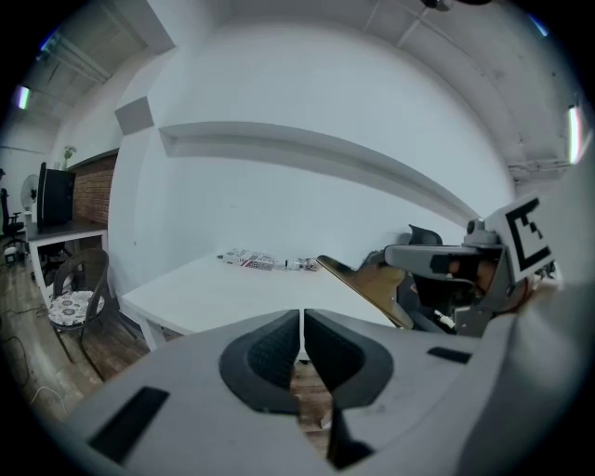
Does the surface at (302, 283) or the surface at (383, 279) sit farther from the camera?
the surface at (302, 283)
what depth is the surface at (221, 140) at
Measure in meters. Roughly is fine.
0.72 m
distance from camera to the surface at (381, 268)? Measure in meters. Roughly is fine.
0.18 m
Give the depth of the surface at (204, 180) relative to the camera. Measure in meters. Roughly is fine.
0.75 m
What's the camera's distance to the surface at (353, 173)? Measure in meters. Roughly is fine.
0.81 m
